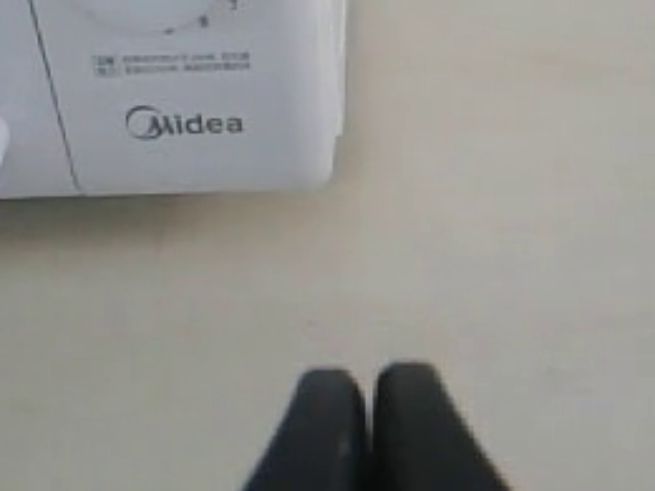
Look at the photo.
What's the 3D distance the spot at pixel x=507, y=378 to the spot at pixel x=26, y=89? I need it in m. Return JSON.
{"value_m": 0.165}
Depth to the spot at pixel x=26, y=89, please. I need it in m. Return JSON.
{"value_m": 0.372}
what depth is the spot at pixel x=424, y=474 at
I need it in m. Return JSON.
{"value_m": 0.096}
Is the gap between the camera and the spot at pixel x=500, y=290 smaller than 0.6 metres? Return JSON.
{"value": true}
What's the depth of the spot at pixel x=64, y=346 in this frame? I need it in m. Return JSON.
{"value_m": 0.374}
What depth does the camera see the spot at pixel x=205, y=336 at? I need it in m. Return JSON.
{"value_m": 0.372}
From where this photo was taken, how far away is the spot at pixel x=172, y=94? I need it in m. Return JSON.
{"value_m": 0.372}
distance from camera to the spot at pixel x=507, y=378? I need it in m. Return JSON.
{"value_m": 0.351}
